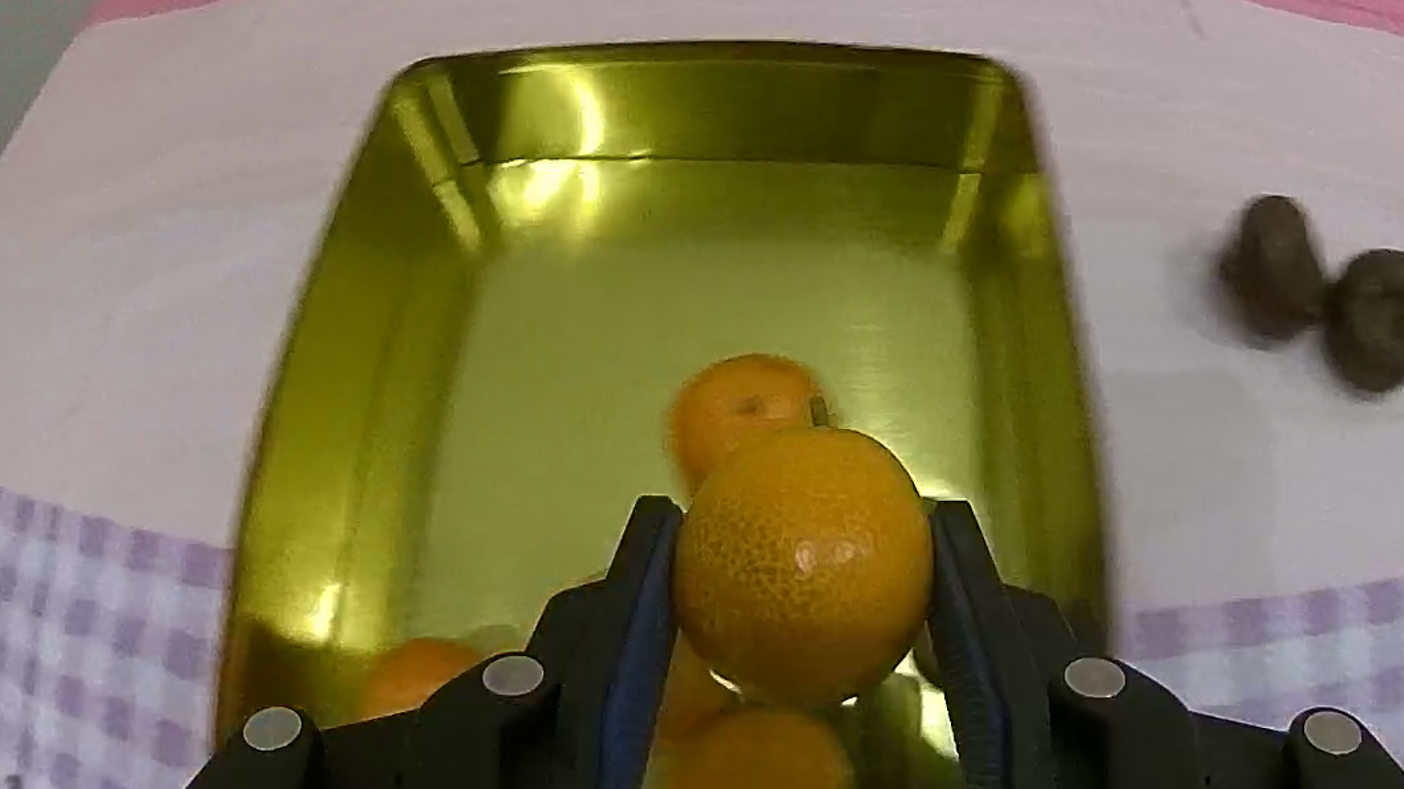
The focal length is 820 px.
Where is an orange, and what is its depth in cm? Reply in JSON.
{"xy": [798, 586], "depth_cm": 9.9}
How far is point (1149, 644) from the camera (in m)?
0.175
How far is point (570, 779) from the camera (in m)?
0.066
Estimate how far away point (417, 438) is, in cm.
19.8
